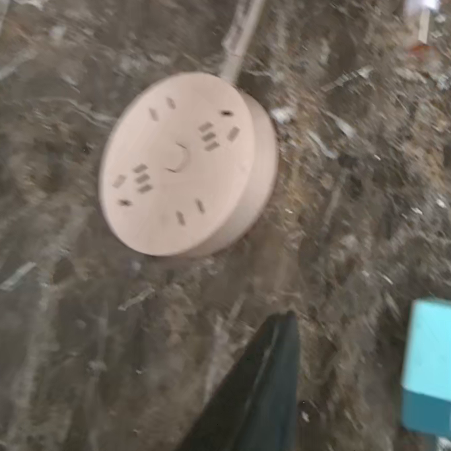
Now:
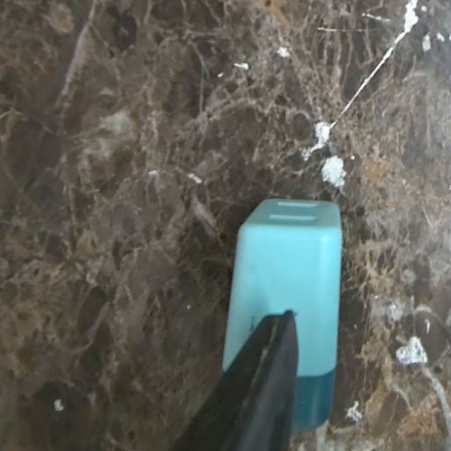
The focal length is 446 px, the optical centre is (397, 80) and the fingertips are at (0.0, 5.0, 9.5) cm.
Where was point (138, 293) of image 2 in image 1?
[352, 350]
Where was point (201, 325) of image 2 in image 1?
[387, 380]
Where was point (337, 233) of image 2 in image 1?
out of view
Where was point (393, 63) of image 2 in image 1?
out of view
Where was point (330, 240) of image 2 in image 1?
out of view
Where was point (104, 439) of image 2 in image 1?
[326, 447]
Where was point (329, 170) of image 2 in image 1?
out of view
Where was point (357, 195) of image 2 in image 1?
out of view
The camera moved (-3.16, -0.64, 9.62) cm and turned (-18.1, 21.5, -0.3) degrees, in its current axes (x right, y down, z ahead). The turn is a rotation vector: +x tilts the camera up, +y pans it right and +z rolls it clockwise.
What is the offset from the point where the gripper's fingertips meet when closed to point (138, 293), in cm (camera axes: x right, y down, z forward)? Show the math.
Match in image 1: (352, 350)
Lens distortion: small, but non-square pixels can throw off triangulation
Estimated depth ≈ 13.9 cm
Right of the camera ≈ -8.1 cm
Down from the camera ≈ 6.2 cm
From the fingertips = (right, down, depth) - fingertips = (-8.1, 6.2, 13.9) - (0.0, 5.0, 9.5) = (-8.1, 1.2, 4.4) cm
If I closed now, would that point be between the fingertips? no
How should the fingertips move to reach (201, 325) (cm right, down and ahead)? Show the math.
Match in image 1: (387, 380)
Lens distortion: small, but non-square pixels can throw off triangulation
Estimated depth ≈ 14.2 cm
Right of the camera ≈ -6.3 cm
Down from the camera ≈ 7.3 cm
From the fingertips = (right, down, depth) - fingertips = (-6.3, 7.3, 14.2) - (0.0, 5.0, 9.5) = (-6.3, 2.3, 4.7) cm
If I closed now, would that point be between the fingertips? no
